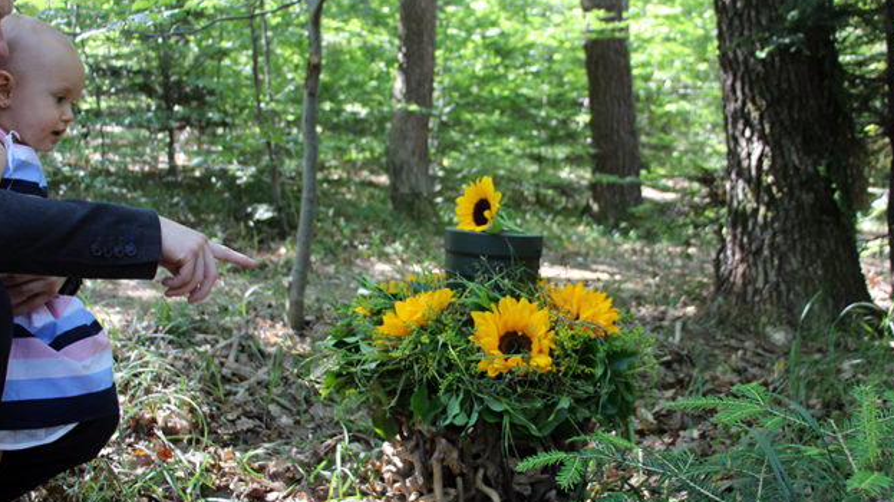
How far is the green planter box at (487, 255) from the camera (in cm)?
207.6
